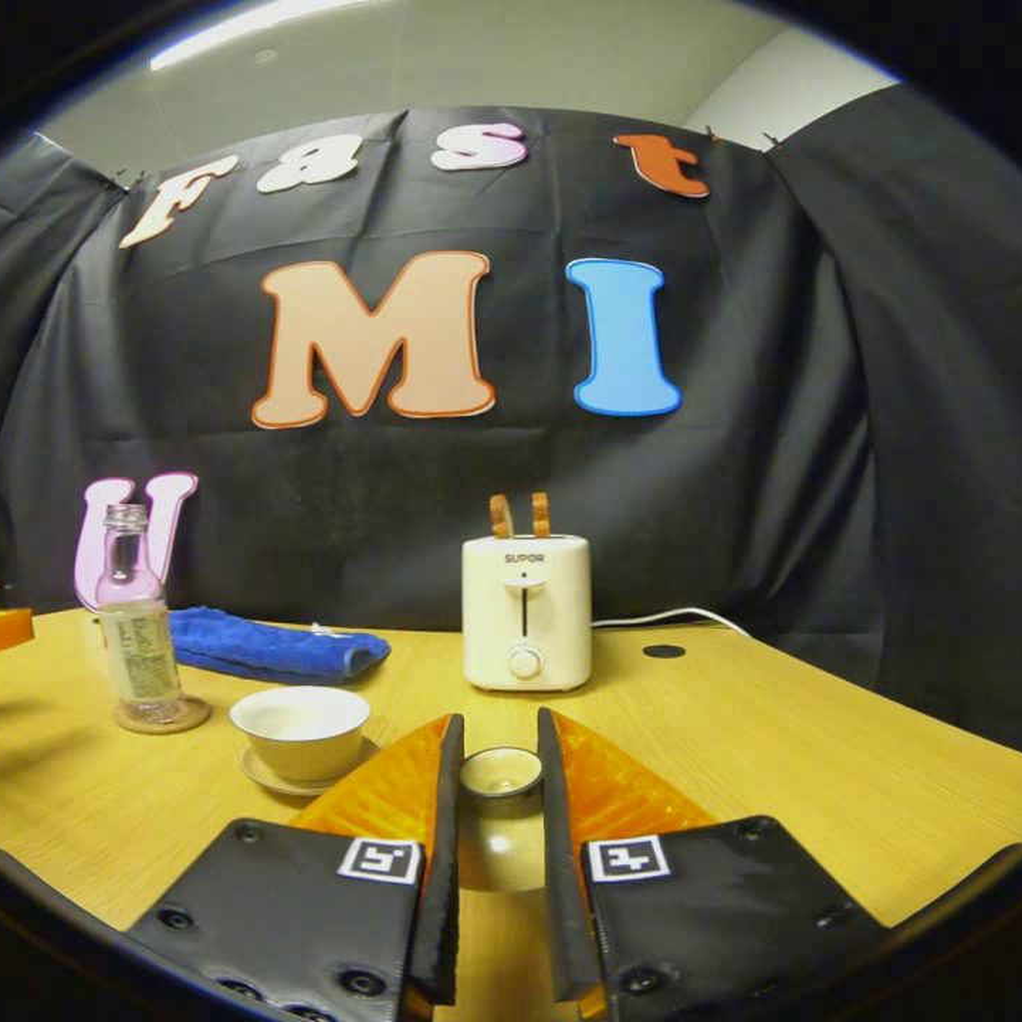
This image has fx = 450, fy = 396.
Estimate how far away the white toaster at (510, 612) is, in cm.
48.1
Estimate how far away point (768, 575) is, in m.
0.733
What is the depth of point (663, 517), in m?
0.724
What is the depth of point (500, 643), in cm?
46.5
